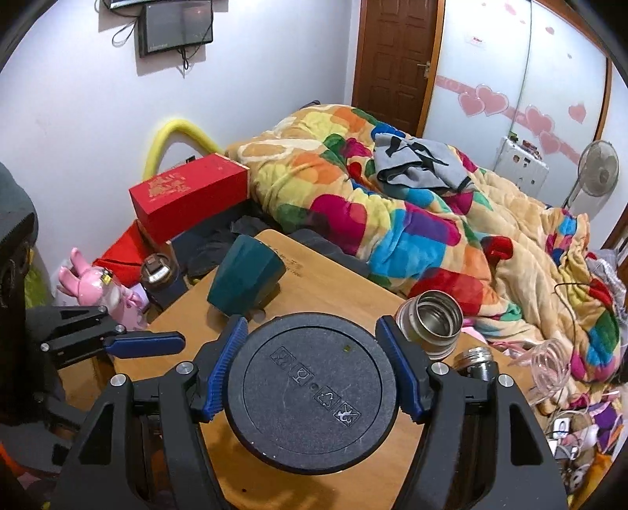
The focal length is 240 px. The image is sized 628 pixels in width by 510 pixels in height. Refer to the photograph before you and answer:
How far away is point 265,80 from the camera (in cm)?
133.9

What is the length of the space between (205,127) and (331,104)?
0.762 metres

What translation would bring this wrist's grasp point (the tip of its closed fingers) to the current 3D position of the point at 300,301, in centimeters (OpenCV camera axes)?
(-1.1, 1.7, 18.4)

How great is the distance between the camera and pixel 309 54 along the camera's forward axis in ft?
4.971

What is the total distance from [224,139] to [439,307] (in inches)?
62.09

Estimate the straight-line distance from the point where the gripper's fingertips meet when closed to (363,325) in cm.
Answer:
18.3

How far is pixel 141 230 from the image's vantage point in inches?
20.58

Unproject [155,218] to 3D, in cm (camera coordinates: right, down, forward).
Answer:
(-30.9, -8.5, 41.6)

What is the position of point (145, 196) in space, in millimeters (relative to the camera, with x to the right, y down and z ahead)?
(-360, -142, 434)

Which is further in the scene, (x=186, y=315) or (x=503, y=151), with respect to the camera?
(x=503, y=151)

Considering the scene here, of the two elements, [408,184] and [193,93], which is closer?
[408,184]

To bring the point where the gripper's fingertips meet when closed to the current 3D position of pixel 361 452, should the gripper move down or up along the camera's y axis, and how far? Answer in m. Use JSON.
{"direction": "down", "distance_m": 0.026}

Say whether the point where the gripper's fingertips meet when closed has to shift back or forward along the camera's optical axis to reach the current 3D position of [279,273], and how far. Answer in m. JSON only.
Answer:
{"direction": "forward", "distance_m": 0.157}

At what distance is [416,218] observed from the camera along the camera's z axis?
1.595ft

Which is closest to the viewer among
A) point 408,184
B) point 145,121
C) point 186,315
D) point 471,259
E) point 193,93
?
point 186,315

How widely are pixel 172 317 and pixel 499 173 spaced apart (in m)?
1.816

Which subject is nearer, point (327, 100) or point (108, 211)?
point (108, 211)

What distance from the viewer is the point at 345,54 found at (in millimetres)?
1892

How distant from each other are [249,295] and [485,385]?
0.786ft

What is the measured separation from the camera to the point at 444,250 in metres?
0.447

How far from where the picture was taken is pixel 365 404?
0.071 m

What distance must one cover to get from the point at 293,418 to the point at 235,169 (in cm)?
57.2

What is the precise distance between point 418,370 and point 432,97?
2.130 m

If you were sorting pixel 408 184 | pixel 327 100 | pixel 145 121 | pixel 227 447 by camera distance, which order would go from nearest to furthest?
pixel 227 447
pixel 408 184
pixel 145 121
pixel 327 100

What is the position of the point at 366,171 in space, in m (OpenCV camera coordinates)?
(0.190, -0.294, 0.749)

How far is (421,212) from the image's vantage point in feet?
1.639

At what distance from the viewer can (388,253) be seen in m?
0.480
